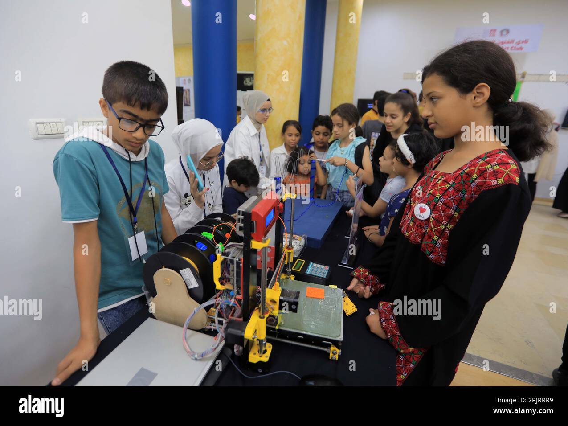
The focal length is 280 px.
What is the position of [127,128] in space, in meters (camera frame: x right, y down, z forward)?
(-0.56, -0.30, 1.03)

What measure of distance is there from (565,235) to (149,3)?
5872 millimetres

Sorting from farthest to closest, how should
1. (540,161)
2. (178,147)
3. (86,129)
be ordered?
1. (540,161)
2. (178,147)
3. (86,129)

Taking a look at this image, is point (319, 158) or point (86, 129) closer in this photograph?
point (86, 129)

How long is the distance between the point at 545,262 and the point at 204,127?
13.9ft

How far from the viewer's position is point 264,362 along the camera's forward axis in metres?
0.88

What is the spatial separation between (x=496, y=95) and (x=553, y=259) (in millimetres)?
3961

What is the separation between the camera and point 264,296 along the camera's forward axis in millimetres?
841

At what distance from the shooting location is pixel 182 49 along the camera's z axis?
996 centimetres

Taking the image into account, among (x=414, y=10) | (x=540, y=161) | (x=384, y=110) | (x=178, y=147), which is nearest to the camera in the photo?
(x=178, y=147)

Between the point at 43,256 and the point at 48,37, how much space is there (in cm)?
106

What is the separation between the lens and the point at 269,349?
891mm

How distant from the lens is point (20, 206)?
1348mm

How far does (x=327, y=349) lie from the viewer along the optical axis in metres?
0.93

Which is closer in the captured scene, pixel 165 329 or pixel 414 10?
pixel 165 329

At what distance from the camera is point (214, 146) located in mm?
1584

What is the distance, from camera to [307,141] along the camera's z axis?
542 centimetres

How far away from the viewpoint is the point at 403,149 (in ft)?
5.19

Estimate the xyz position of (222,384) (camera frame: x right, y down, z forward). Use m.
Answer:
(-0.18, 0.50, 0.82)

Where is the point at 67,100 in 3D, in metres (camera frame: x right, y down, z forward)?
(-1.09, -0.57, 1.44)

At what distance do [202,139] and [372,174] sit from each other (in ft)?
4.80

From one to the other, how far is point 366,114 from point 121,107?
449 cm

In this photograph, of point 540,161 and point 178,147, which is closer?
point 178,147
